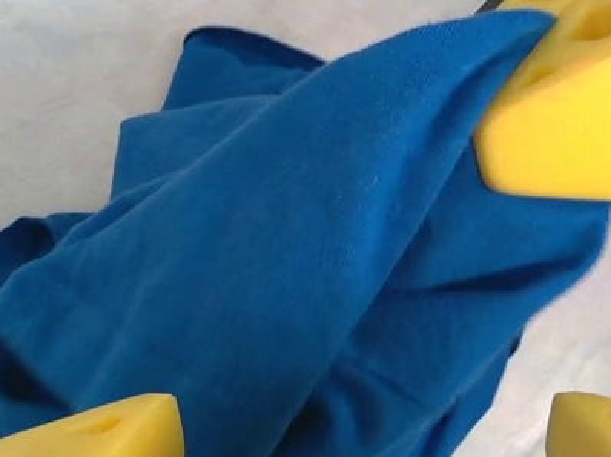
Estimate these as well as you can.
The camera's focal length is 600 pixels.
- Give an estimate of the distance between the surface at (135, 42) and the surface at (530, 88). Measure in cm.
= 38.1
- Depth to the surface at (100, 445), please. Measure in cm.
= 7.7
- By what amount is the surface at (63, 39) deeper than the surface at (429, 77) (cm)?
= 31.0
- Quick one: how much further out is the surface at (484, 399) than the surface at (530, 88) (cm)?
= 28.8
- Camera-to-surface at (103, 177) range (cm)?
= 37.6
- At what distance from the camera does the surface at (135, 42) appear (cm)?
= 42.8
